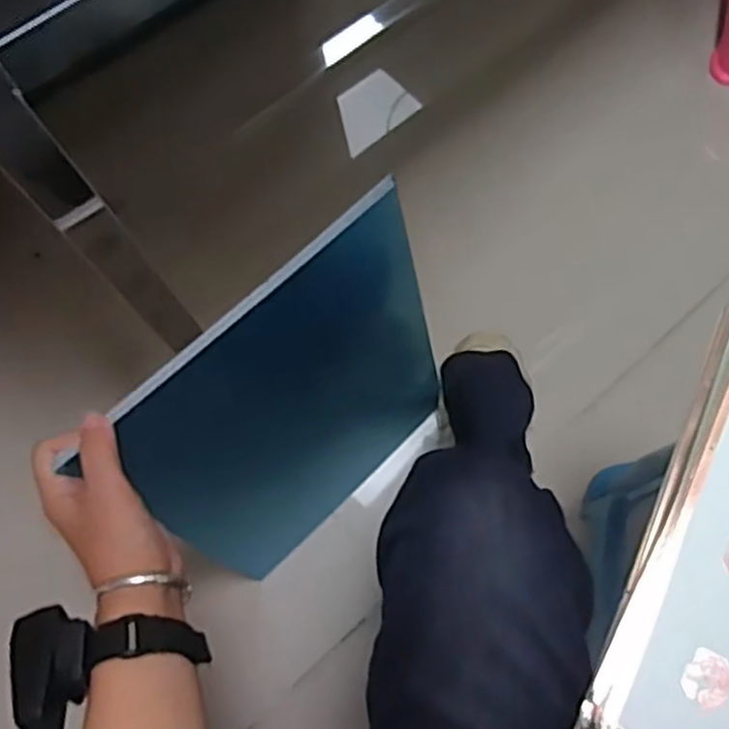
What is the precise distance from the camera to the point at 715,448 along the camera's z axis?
390 mm

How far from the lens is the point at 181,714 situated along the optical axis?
0.431m

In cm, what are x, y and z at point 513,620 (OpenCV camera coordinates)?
(8.5, 14.5, 40.8)

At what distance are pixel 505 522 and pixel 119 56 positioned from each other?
958mm

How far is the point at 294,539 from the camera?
0.885 m

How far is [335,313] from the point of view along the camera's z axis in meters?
0.737

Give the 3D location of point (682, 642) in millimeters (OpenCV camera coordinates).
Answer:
(163, 143, 355)

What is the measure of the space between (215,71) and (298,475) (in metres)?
0.659

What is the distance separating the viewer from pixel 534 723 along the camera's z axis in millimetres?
401

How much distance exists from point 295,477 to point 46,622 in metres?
0.410

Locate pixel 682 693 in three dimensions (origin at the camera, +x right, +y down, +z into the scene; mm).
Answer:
(158, 165, 344)

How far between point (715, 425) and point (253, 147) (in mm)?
797

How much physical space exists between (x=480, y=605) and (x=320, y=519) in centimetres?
50.0

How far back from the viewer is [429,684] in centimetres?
41.1

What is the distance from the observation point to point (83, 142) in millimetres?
1143

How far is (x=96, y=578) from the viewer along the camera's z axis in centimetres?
48.6

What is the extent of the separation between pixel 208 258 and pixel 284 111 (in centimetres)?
22.2

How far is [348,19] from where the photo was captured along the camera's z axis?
119.8 centimetres
